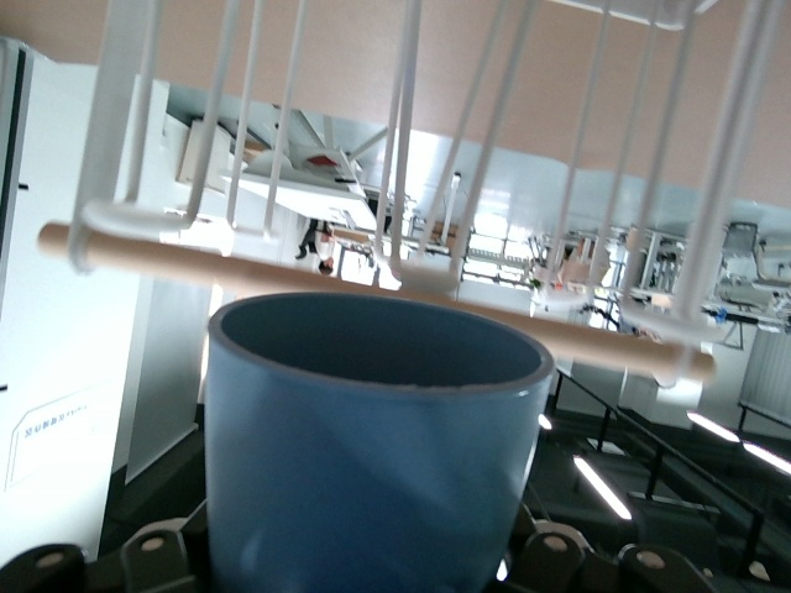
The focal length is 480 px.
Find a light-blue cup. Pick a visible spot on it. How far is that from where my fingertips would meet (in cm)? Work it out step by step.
Where the fingertips would meet: at (369, 482), depth ≈ 16.4 cm
Light-blue cup: at (372, 423), depth ≈ 7.4 cm
Forward = object depth - fingertip depth = 7.4 - 16.4 = -9.0 cm
Right of the fingertips ≈ 0.6 cm
Down from the fingertips ≈ -4.4 cm
Distance = √(forward² + right² + down²) = √((-9.0)² + 0.6² + (-4.4)²) = 10.0 cm
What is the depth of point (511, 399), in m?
0.082
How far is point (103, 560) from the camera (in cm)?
11.0
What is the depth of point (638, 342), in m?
0.173
